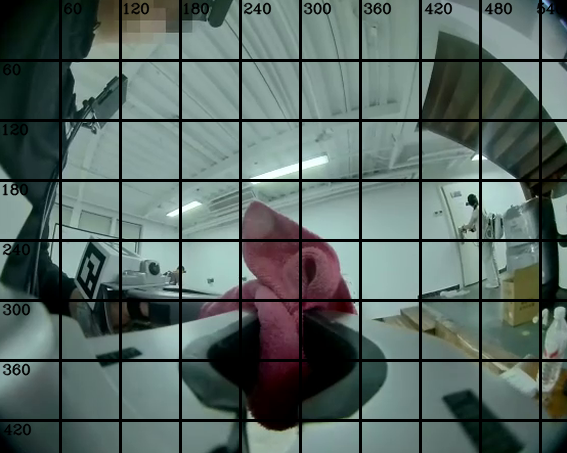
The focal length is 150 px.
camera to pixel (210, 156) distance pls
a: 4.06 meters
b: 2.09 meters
b
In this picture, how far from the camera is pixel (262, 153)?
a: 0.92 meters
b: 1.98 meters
b
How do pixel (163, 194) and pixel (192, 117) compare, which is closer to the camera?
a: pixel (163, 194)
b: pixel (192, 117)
b
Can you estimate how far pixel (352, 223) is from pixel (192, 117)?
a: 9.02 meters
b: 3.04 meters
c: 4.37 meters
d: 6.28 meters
b
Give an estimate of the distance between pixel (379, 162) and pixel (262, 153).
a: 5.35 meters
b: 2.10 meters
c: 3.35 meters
b
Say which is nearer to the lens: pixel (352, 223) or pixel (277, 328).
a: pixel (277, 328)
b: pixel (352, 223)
a
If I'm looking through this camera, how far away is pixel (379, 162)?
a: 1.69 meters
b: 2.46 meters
b
